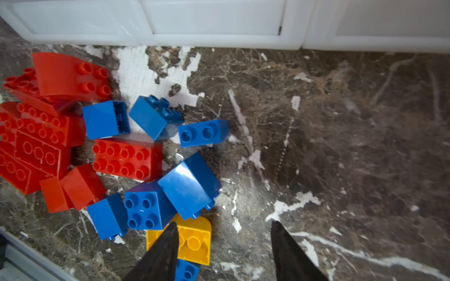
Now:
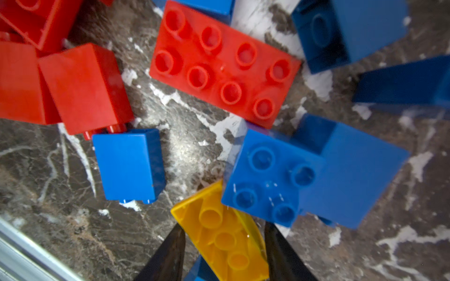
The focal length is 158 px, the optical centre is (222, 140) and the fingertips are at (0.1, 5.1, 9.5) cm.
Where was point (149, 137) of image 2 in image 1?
[110, 199]
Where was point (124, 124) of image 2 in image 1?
[101, 196]
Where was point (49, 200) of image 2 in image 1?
[82, 252]
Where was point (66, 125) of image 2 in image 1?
[75, 206]
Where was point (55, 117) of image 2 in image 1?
[72, 203]
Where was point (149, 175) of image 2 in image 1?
[114, 219]
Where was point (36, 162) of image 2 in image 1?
[72, 231]
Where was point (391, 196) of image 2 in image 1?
[253, 184]
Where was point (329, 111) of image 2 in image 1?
[191, 150]
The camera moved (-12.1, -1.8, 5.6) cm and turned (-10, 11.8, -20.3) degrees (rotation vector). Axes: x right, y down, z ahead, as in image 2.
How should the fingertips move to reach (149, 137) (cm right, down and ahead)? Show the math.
Same point in image 1: (110, 199)
Lens distortion: small
Without the rotation = (110, 199) rotated by (10, -11.8, 20.3) degrees = (45, 123)
Shift in x = 45 − 149 = -104 px
Pixels from centre = 45 − 222 = -177 px
Depth = (focal length × move right − pixels from centre × move ahead) / shift = (158 × (-12.1) − (-177) × 5.6) / (-104) = (-1911.8 − (-991.2)) / (-104) = -920.6 / (-104) = 8.9 cm
Right of the camera = (x − centre x) × depth / focal length = (149 − 222) × 8.9 / 158 = -4.1 cm
Down from the camera = (y − centre y) × depth / focal length = (137 − 140) × 8.9 / 158 = -0.2 cm
Offset = (right, down, depth) − fingertips = (-4.1, -0.2, 8.9) − (0.1, 5.1, 9.5) = (-4.2, -5.3, -0.6) cm
Would the fingertips close on that exact spot? no
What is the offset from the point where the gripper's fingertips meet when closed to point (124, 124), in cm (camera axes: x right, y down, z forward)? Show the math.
Same point in image 1: (101, 196)
Lens distortion: small
Without the rotation = (101, 196) rotated by (10, -11.8, 20.3) degrees = (33, 116)
Shift in x = 33 − 124 = -91 px
Pixels from centre = 33 − 222 = -189 px
Depth = (focal length × move right − pixels from centre × move ahead) / shift = (158 × (-12.1) − (-189) × 5.6) / (-91) = (-1911.8 − (-1058.4)) / (-91) = -853.4 / (-91) = 9.4 cm
Right of the camera = (x − centre x) × depth / focal length = (124 − 222) × 9.4 / 158 = -5.8 cm
Down from the camera = (y − centre y) × depth / focal length = (124 − 140) × 9.4 / 158 = -1.0 cm
Offset = (right, down, depth) − fingertips = (-5.8, -1.0, 9.4) − (0.1, 5.1, 9.5) = (-5.9, -6.1, -0.1) cm
Would the fingertips close on that exact spot? no
